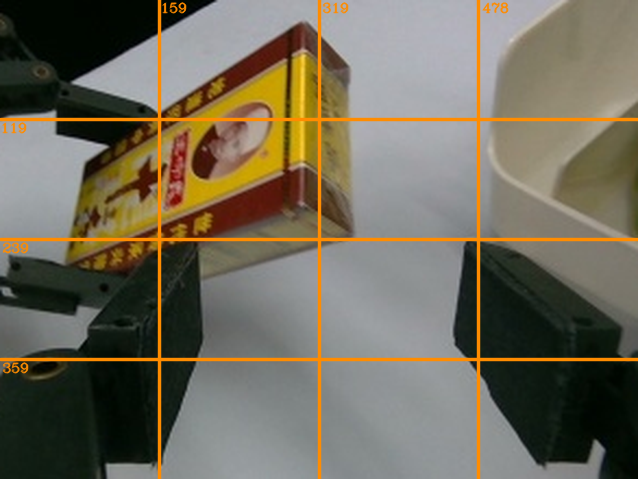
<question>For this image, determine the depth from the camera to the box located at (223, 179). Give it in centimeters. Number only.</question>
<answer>13.2</answer>
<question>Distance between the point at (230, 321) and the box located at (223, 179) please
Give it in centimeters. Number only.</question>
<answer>11.5</answer>
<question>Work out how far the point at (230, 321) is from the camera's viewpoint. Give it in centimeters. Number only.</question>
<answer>23.0</answer>
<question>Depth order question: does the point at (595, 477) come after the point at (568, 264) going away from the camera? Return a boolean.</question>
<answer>false</answer>
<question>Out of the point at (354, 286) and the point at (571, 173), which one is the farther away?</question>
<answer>point at (354, 286)</answer>
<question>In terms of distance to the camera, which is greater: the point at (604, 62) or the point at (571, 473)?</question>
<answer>point at (604, 62)</answer>
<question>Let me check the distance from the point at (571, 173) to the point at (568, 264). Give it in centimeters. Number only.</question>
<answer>3.9</answer>
